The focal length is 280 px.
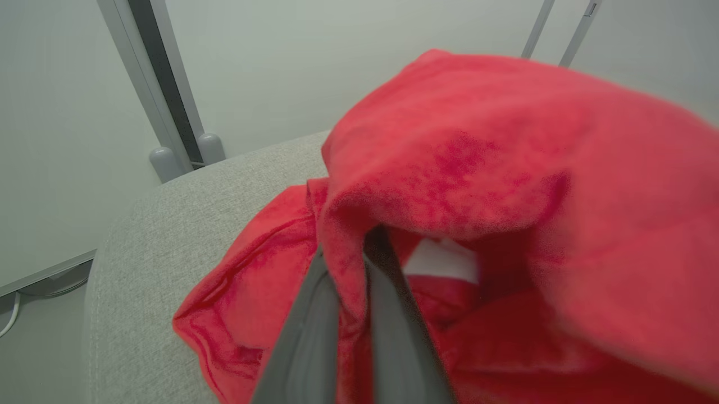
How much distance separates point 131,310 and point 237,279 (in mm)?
92

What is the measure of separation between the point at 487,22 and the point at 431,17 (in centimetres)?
24.5

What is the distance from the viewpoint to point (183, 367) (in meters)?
0.141

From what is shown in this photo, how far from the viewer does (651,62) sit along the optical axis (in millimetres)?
653

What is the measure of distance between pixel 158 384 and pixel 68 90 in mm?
434

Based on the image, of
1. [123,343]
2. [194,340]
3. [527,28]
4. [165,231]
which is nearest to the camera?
[194,340]

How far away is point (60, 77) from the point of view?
33.6 cm

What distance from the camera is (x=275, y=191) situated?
0.239m

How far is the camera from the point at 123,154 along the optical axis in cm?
43.9

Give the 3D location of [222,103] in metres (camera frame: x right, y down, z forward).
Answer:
(-0.242, -0.175, 0.490)

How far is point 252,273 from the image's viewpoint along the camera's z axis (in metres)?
0.134

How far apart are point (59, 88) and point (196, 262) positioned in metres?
0.380

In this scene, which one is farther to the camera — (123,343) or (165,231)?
(165,231)

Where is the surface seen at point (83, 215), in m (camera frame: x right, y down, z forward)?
(-0.470, 0.026, 0.454)

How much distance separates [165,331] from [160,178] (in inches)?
17.27

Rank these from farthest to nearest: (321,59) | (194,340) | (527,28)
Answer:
1. (527,28)
2. (321,59)
3. (194,340)

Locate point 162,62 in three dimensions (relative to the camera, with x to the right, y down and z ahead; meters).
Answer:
(-0.291, -0.207, 0.399)

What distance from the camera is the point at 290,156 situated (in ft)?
0.951

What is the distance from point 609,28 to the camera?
2.373 ft

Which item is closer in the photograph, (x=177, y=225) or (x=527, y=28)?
(x=177, y=225)

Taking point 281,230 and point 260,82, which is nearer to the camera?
point 281,230

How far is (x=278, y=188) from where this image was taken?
0.241 metres

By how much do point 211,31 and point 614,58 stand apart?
3.304ft
